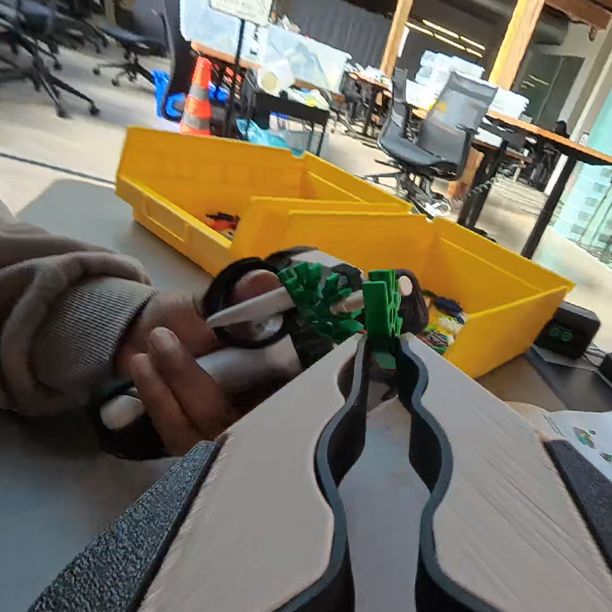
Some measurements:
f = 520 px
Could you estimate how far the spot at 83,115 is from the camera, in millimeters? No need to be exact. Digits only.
4225

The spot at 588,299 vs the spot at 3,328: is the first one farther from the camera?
Yes

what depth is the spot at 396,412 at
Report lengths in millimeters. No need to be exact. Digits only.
431

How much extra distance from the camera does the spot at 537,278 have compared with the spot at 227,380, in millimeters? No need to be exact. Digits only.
351

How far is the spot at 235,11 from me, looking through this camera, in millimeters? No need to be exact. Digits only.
2283

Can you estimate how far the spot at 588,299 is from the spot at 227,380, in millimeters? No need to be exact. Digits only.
4218

